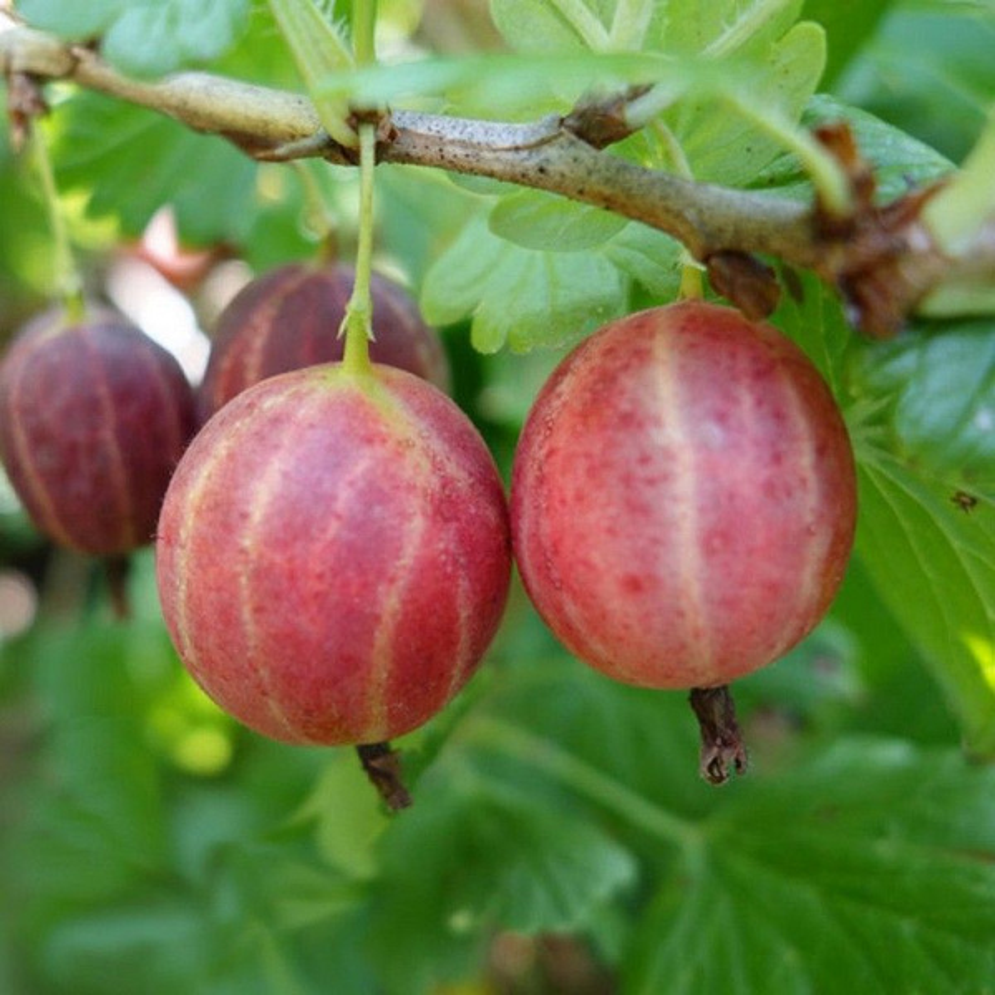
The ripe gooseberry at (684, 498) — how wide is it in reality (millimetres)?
19 mm
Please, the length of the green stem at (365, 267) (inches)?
0.6 in
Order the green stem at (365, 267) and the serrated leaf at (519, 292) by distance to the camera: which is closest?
the green stem
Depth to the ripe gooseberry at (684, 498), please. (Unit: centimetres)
11.6 cm
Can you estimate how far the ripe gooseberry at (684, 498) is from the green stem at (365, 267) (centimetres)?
2.4 cm
